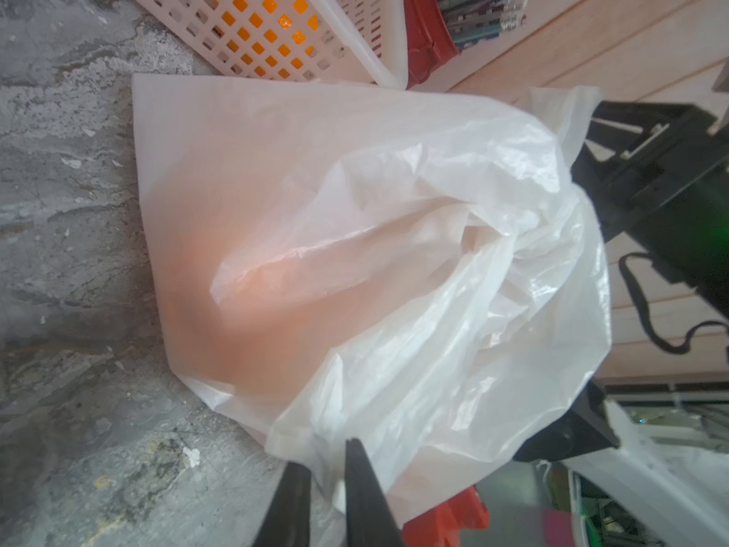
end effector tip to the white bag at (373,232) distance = 7 cm
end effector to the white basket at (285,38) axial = 14 cm
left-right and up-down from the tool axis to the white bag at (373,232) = right 1 cm, then up 5 cm
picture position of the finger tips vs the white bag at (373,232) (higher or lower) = lower
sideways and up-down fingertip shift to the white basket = left 2 cm, then up 12 cm
